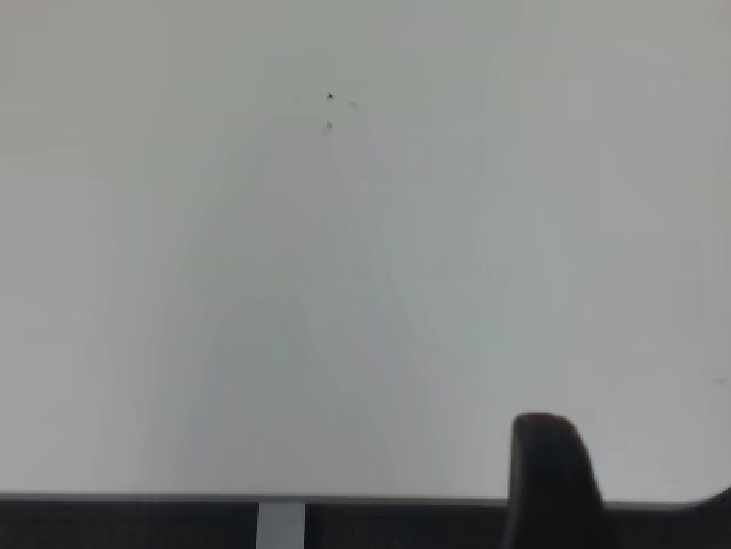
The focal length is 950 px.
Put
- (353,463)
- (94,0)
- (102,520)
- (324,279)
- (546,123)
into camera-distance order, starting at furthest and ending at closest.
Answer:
(102,520), (94,0), (546,123), (324,279), (353,463)

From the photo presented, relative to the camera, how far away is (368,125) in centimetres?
56.1

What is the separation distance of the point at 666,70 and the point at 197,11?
29.0 centimetres

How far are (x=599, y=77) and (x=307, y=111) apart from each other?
0.577 ft

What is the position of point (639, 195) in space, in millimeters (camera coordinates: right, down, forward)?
(154, -44, 536)

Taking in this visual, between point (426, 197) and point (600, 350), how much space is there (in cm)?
12.8

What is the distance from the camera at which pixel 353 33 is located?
1.937ft

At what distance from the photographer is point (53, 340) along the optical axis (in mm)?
507

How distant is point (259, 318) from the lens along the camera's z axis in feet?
1.67

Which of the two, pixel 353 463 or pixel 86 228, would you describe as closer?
pixel 353 463

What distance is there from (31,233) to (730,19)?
1.422 ft

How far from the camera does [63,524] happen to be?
1.26 meters

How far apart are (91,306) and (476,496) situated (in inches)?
8.88

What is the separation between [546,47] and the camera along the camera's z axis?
58.2 centimetres

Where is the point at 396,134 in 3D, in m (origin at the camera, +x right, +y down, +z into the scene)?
(0.018, -0.082, 0.558)

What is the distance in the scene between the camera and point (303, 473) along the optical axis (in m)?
0.47

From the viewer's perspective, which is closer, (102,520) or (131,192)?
(131,192)

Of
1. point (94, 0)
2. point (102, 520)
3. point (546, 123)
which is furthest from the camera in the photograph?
point (102, 520)

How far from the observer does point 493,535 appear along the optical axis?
1.24 metres

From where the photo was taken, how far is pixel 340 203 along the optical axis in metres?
0.54

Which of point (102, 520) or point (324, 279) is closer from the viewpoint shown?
point (324, 279)

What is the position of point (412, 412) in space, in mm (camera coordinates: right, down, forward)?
(24, 70, 485)

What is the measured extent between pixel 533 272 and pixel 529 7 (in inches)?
7.25
